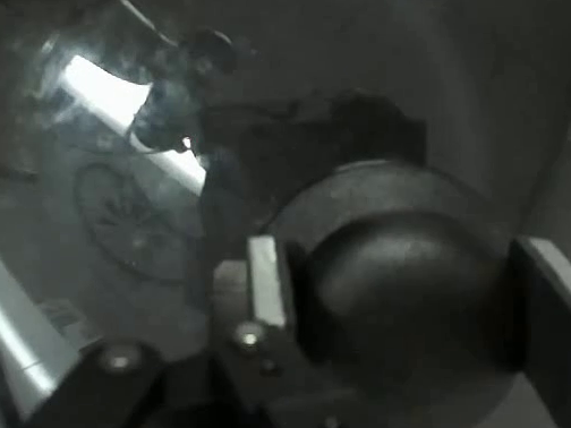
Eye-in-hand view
Q1. 100 mm — is the lid at pixel (x=309, y=17) closer than that to the camera? True or false?
A1. False.

Q2. Say the depth of the surface at (x=390, y=75). Give it in mm. Roughly is fine.
A2. About 209 mm.

Q3. Depth to the surface at (x=240, y=36), please. Give it in mm. Roughly is fine.
A3. About 206 mm.

